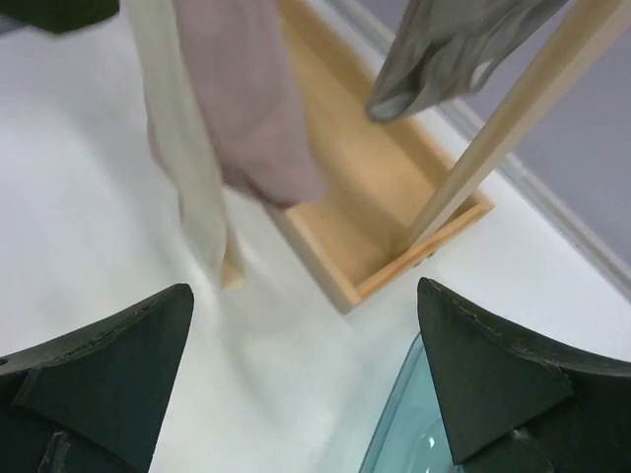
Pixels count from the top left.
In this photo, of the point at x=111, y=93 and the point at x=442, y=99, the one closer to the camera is the point at x=442, y=99.
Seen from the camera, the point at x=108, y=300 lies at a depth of 44.0 centimetres.
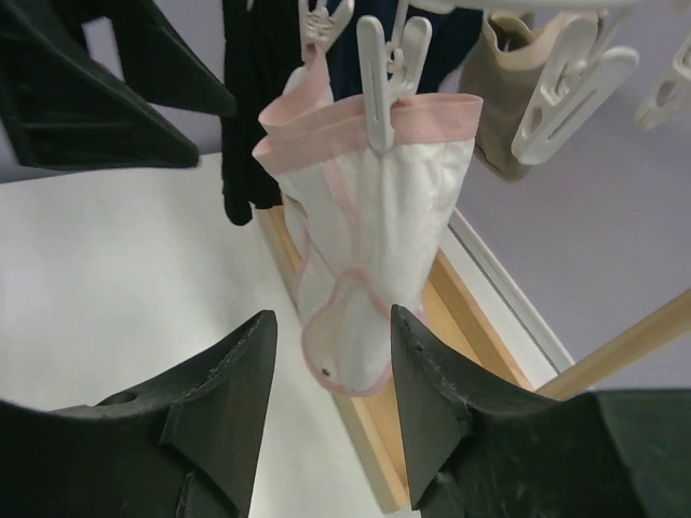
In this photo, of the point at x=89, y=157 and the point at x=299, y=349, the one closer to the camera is the point at x=89, y=157.
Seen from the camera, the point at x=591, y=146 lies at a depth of 56.1 centimetres.
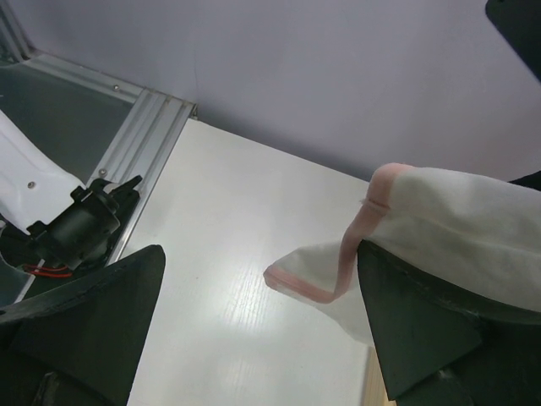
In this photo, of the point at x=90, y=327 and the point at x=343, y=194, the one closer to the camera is the point at x=90, y=327.
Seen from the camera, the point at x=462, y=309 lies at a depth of 7.1 centimetres.
